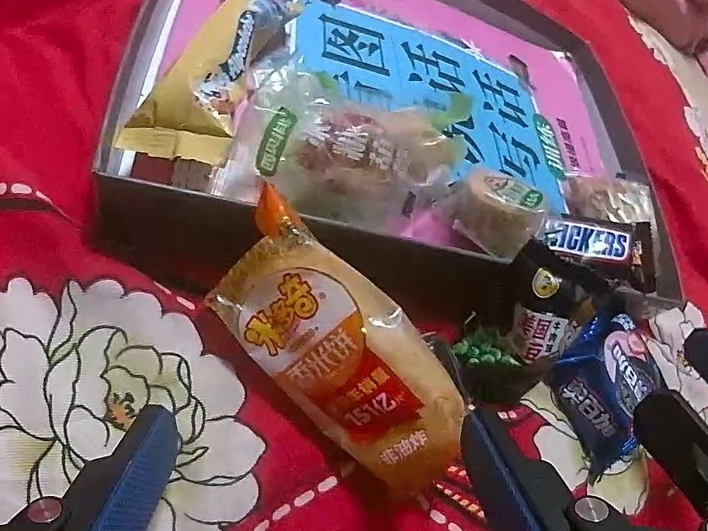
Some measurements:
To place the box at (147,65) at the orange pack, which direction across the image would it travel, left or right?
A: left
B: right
B: right
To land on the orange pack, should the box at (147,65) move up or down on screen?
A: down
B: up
A: down
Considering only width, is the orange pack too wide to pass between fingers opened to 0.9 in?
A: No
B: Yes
B: Yes
